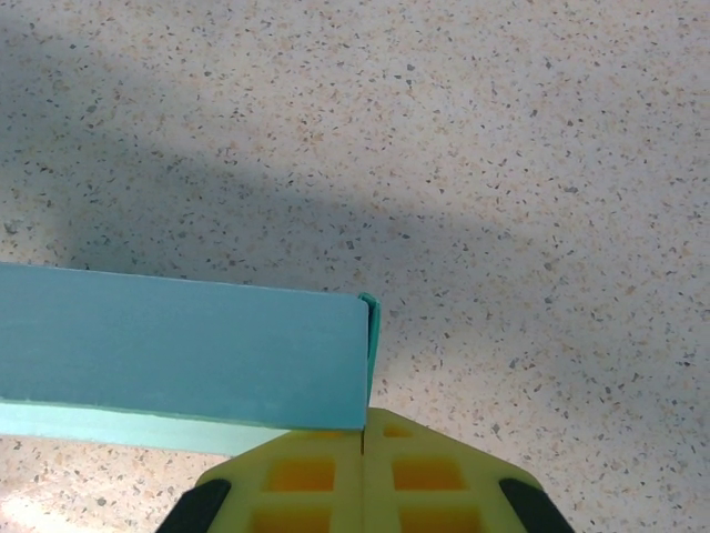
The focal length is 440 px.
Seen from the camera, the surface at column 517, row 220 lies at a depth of 22.4 cm.
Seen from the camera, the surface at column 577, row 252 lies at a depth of 22.2 cm.
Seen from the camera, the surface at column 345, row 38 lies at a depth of 24.0 cm.
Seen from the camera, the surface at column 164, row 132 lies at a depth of 22.5 cm.
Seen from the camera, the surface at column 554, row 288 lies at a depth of 21.8 cm.
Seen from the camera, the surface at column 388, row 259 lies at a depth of 21.7 cm.
